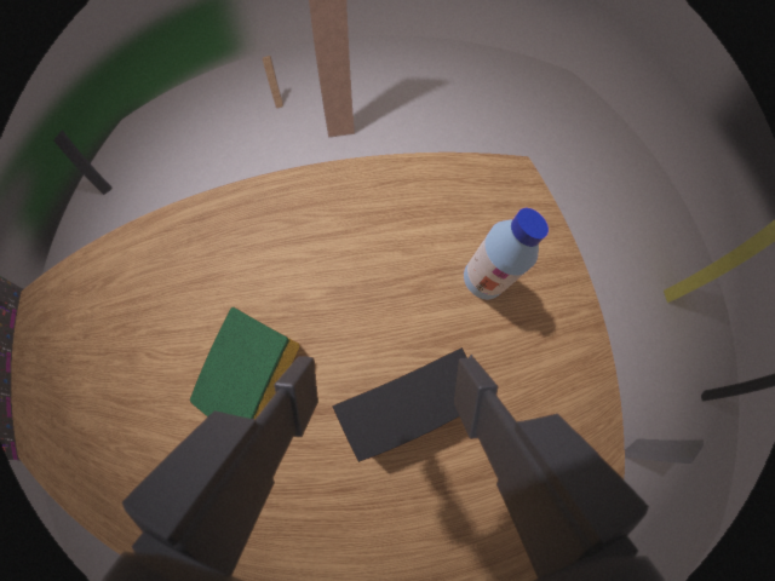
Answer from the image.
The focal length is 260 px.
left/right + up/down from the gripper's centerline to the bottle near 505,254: 3.9 inches to the right, then 2.4 inches up
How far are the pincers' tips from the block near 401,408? around 3.7 inches
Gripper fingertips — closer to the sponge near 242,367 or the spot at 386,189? the sponge near 242,367
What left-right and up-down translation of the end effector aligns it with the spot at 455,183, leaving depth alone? 3.9 inches to the right, then 6.5 inches up
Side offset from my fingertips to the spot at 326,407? 2.4 inches to the left
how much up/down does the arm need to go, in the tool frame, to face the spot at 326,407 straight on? 3.5 inches down
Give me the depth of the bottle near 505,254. around 7.9 inches
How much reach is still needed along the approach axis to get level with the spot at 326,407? around 4.4 inches
